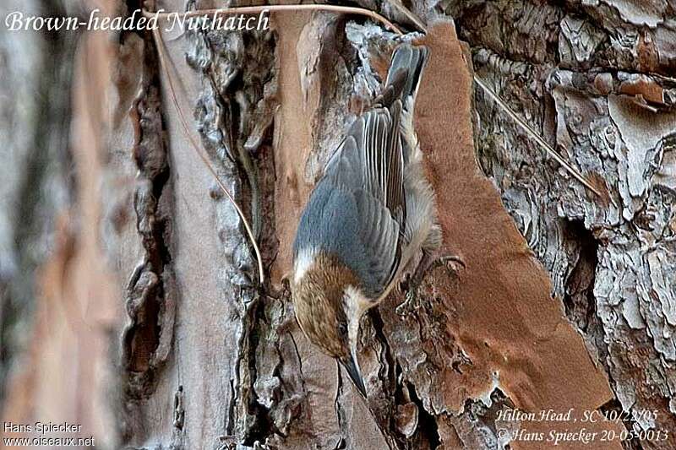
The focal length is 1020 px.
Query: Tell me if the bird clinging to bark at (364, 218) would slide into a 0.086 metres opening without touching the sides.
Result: Yes
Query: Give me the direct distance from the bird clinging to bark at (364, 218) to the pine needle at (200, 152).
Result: 0.054 metres
